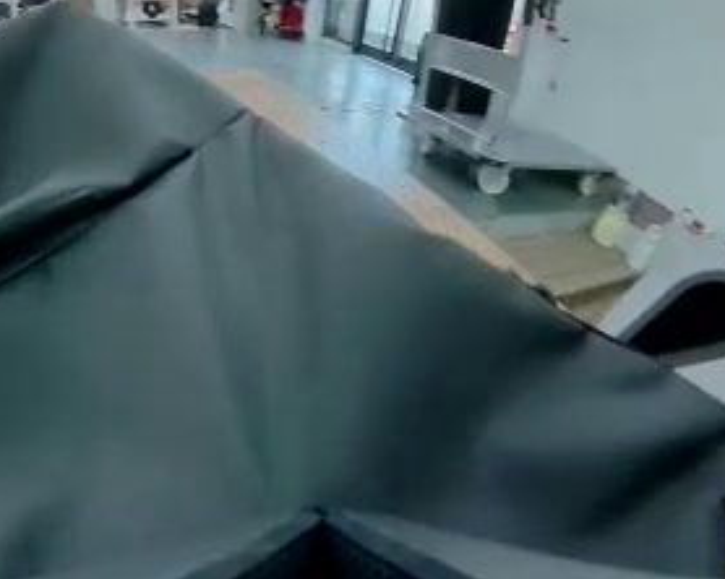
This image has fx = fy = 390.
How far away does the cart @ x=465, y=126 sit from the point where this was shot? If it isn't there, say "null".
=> 5.5 ft from the camera.
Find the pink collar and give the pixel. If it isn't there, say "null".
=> null
